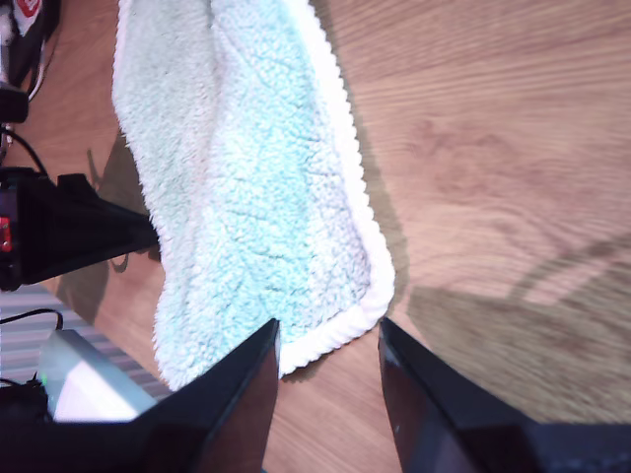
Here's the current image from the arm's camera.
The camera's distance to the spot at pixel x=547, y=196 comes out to 12 cm.
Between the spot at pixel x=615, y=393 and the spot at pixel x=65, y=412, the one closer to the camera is the spot at pixel x=615, y=393.
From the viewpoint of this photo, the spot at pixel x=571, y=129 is 12 cm away.
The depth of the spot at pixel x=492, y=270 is 13 cm.
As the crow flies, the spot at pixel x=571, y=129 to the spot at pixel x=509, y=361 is 7 cm.
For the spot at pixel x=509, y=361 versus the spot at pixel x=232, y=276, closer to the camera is the spot at pixel x=509, y=361.
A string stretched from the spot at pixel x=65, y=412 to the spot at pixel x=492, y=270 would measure 45 cm.
